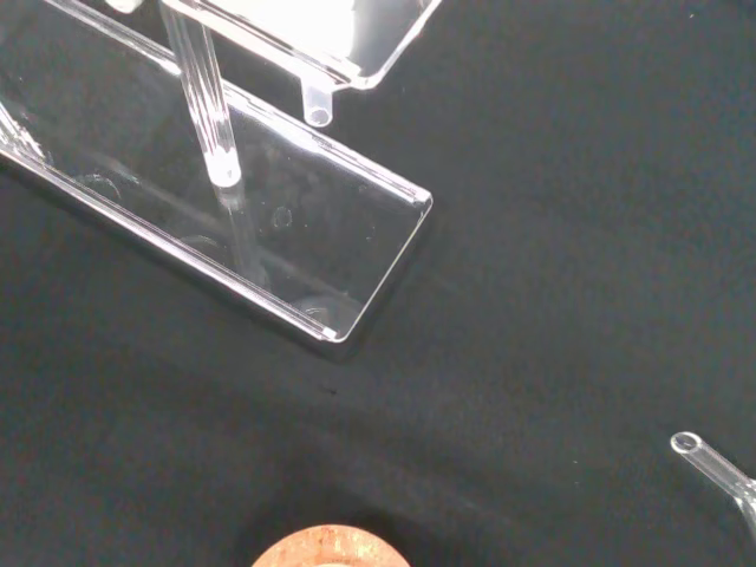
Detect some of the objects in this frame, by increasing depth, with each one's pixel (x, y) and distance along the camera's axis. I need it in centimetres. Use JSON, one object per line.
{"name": "clear glass tube", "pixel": [190, 41], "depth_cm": 27.9}
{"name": "clear acrylic stand", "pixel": [740, 487], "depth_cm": 32.8}
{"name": "clear acrylic stand", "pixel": [300, 227], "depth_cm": 36.8}

